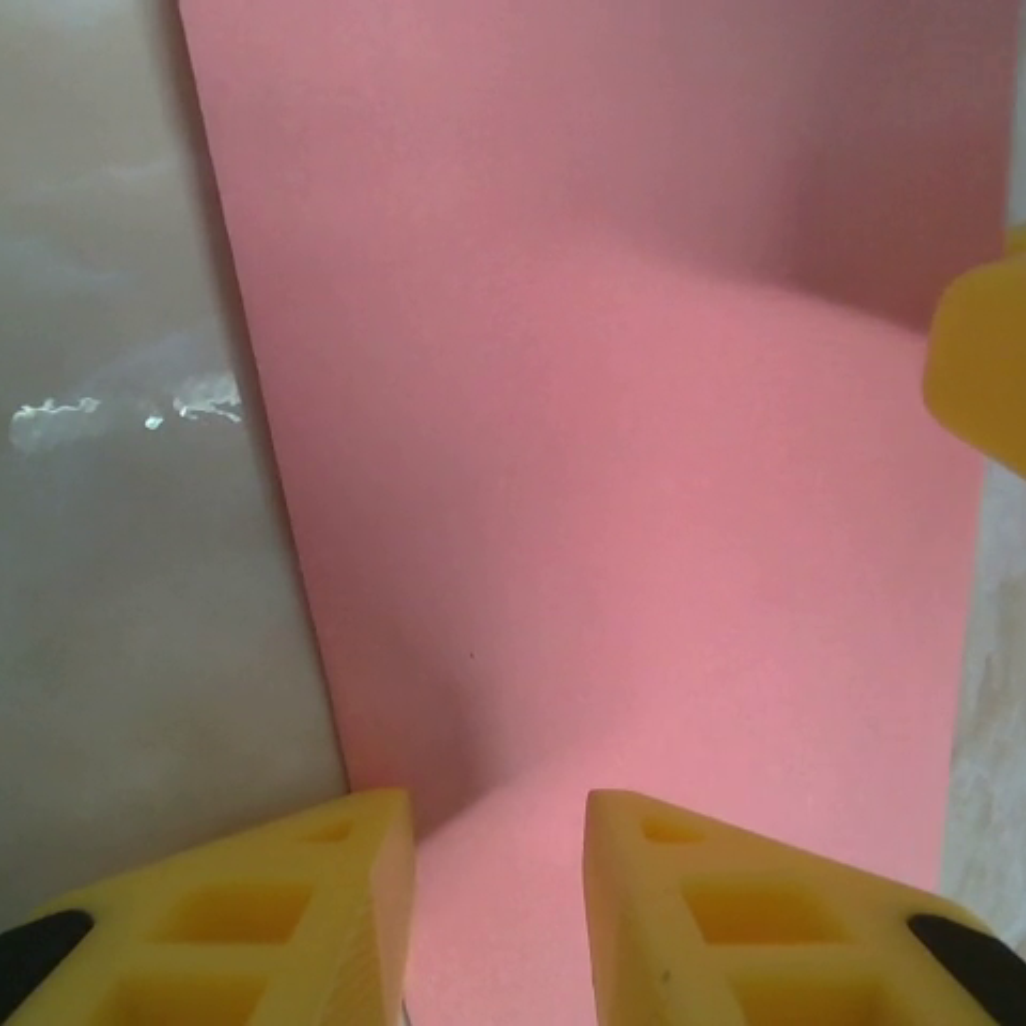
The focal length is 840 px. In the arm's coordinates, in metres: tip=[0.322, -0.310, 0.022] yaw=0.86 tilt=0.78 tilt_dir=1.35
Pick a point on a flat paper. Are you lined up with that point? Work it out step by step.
Flat paper: pixel (633, 428)
Going straight down, the gripper lands at: (458, 805)
Offset right in the picture ≈ 0.027 m
Offset up in the picture ≈ 0.044 m
Picture right, in the arm's axes = (cos(yaw), sin(yaw)) = (cos(0.86), sin(0.86)) = (0.652, 0.758)
Picture up, in the arm's axes = (-sin(yaw), cos(yaw)) = (-0.758, 0.652)
Move = offset right × picture right + offset up × picture up = 0.027 × (0.652, 0.758) + 0.044 × (-0.758, 0.652) = (-0.016, 0.049) m
Goal = tip + move = (0.322, -0.310) + (-0.016, 0.049) = (0.306, -0.261) m
Distance to move = √((-0.016)² + 0.049²) = 0.052 m
Lined up (within 0.02 m)? 0.052 ≥ 0.02, so no
